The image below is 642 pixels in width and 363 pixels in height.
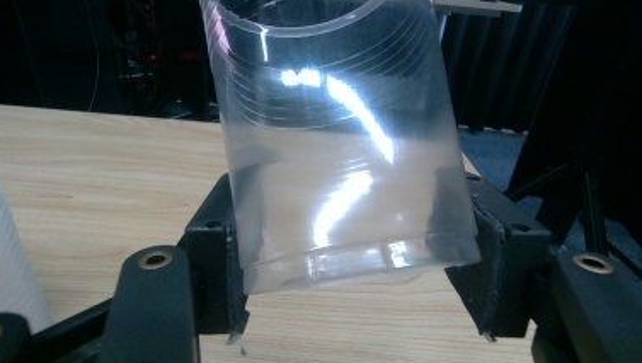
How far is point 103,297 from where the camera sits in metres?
0.221

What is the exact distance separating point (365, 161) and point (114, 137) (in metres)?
0.419

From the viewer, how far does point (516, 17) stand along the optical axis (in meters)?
1.912

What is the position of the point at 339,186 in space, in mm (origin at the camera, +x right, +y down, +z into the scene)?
(4, 1, 74)

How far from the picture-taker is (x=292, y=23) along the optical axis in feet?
0.252

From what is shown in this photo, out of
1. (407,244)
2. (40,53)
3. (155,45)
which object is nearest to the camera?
(407,244)

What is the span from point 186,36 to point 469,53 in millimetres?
1510

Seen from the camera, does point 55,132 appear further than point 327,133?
Yes

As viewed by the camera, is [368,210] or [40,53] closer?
[368,210]

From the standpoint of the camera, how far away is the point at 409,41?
7.8 cm

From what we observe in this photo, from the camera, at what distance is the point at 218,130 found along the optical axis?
0.454 meters

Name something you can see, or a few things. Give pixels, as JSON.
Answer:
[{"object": "clear plastic cup", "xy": [334, 135]}]

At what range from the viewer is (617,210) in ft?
3.983

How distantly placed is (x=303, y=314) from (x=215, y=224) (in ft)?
0.555

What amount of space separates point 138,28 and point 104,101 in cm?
61.4

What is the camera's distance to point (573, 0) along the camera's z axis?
1030mm

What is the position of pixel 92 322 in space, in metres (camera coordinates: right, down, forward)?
(-0.041, 0.025, 0.065)

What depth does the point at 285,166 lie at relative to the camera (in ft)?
0.245
